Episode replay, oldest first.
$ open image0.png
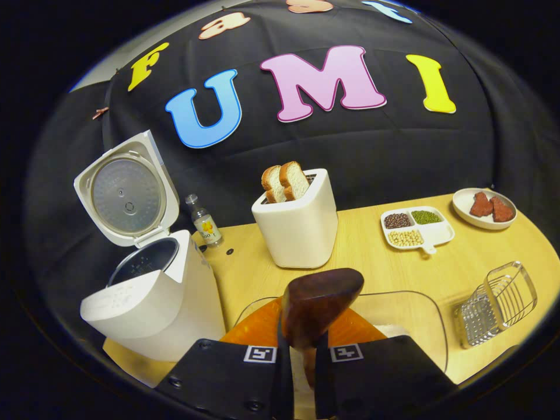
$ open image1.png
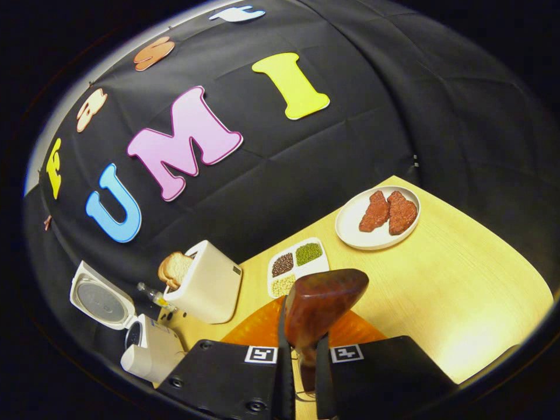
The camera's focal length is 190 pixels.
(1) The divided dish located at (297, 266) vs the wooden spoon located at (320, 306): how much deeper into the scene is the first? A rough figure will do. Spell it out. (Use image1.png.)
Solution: three hundred thirty-five millimetres
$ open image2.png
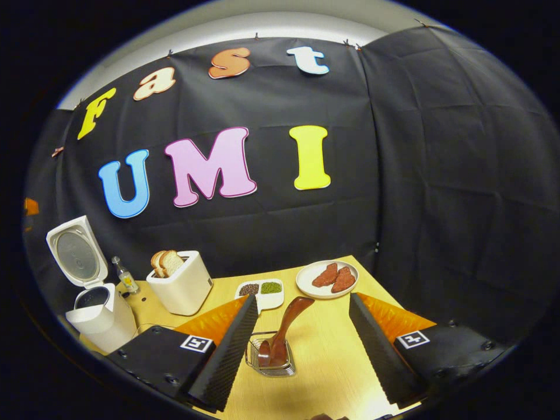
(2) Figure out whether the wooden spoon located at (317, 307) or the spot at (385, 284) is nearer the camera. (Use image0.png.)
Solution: the wooden spoon located at (317, 307)
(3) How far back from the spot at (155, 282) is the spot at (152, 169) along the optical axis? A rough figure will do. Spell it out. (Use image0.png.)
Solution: one hundred fifty-four millimetres
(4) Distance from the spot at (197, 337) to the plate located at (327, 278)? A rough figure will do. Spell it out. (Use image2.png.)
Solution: five hundred twenty-one millimetres
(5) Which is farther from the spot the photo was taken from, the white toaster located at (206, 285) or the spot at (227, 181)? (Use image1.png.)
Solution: the spot at (227, 181)
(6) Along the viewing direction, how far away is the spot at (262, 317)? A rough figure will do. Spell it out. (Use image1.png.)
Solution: one hundred five millimetres
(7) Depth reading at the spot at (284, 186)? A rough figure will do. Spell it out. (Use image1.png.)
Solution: six hundred six millimetres
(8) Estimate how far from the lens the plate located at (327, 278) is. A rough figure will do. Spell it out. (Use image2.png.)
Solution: five hundred twenty-four millimetres
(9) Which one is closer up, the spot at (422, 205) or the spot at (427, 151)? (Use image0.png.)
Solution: the spot at (422, 205)
